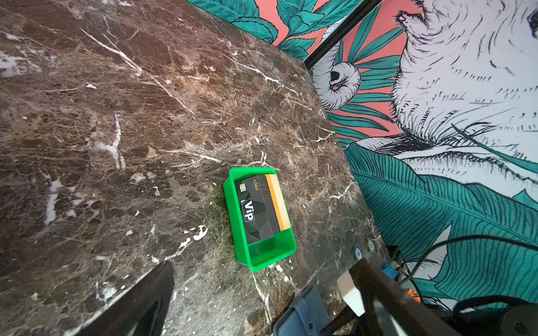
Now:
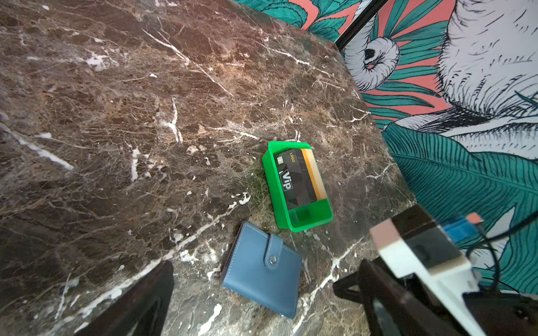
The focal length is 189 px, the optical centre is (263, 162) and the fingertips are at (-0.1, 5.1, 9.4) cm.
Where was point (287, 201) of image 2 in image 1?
[247, 235]
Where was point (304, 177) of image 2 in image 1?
[267, 207]
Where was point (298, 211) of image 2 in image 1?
[260, 244]
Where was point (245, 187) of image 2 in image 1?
[202, 219]
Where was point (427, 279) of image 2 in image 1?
out of view
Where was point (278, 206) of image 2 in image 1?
[238, 240]
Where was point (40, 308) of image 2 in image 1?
out of view
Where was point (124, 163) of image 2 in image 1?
[35, 201]
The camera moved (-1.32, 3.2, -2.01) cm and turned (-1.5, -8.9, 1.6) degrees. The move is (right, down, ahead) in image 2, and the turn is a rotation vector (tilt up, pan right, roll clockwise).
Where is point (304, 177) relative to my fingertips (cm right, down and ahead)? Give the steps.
Match in image 1: (267, 207)
Lens distortion: small, but non-square pixels can throw off triangulation
Estimated depth ≈ 29.9 cm
Right of the camera = (x − centre x) × depth / focal length = (304 − 263) × 29.9 / 189 = 6.5 cm
Down from the camera = (y − centre y) × depth / focal length = (177 − 162) × 29.9 / 189 = 2.4 cm
From the fingertips = (right, down, depth) − fingertips = (6.5, 2.4, 29.9) − (-0.1, 5.1, 9.4) = (6.6, -2.7, 20.5) cm
Between the fingers? no
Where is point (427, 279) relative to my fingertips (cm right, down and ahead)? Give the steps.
Match in image 1: out of view, so can't triangulate
Estimated depth ≈ 13.6 cm
Right of the camera ≈ 11.8 cm
Down from the camera ≈ 8.0 cm
From the fingertips = (right, down, depth) − fingertips = (11.8, 8.0, 13.6) − (-0.1, 5.1, 9.4) = (11.9, 2.9, 4.2) cm
Between the fingers? no
